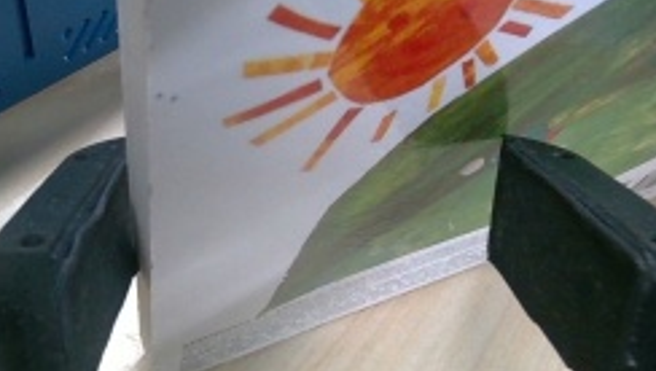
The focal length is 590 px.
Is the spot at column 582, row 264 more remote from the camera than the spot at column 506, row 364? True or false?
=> False.
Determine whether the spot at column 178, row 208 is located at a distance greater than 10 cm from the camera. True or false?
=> False.
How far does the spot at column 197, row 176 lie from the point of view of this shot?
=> 7.1 cm.
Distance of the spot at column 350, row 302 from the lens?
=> 15.3 cm.
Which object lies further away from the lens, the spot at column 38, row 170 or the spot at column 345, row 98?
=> The spot at column 38, row 170.
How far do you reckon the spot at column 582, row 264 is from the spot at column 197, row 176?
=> 4.9 cm.
